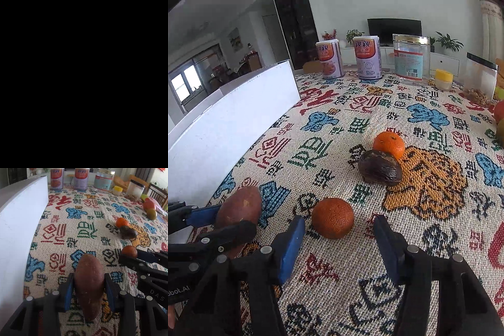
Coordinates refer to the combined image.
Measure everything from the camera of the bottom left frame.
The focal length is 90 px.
Of the reddish-brown oblong sweet potato at (89, 286) and point (27, 213), which has the smaller depth? Reply in plain English.
Answer:
Going with the reddish-brown oblong sweet potato at (89, 286).
Of the patterned woven tabletop at (75, 224) and point (36, 236), which has the smaller depth? Reply in plain English.
Answer:
Going with point (36, 236).
Of point (51, 205) and point (130, 273), which has the smaller depth? Reply in plain English.
Answer:
Going with point (130, 273).
